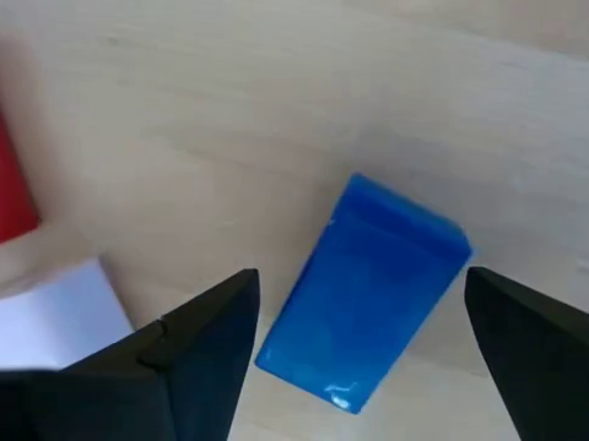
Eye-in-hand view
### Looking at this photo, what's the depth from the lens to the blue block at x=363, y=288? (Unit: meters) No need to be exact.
0.11 m

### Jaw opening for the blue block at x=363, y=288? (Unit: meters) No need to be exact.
0.04 m

